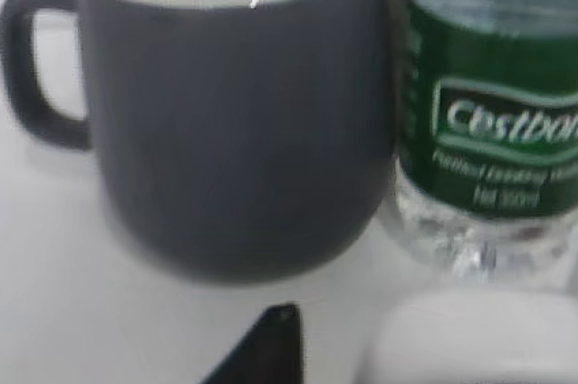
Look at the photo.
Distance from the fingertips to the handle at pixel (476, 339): 0.02 meters.
